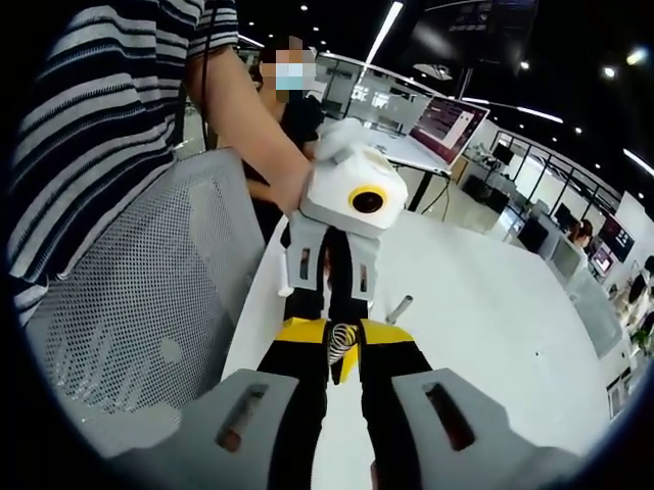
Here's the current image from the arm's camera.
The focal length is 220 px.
- camera depth of the spot at (250, 283): 0.3 m
- nearest pick (the spot at (334, 61), the spot at (295, 319)): the spot at (295, 319)
- the spot at (502, 205) depth (from camera): 3.7 m
- the spot at (205, 292) depth from viewpoint: 0.2 m
